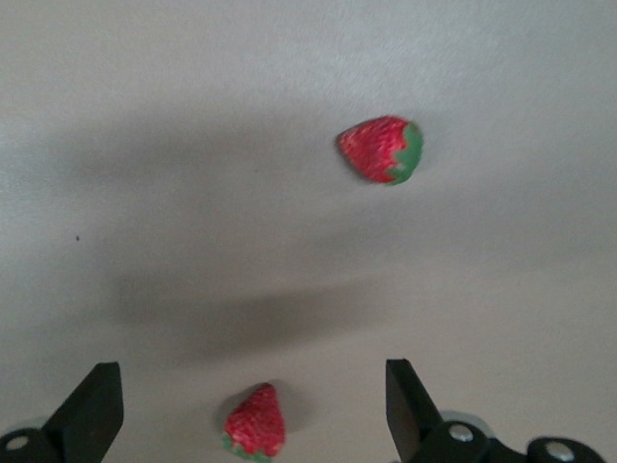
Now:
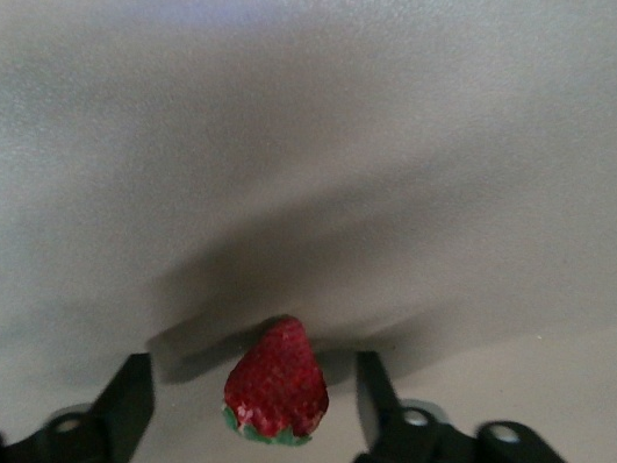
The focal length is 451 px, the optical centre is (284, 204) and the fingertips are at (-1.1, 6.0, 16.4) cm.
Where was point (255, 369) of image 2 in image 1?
[244, 413]
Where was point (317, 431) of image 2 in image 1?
[280, 453]
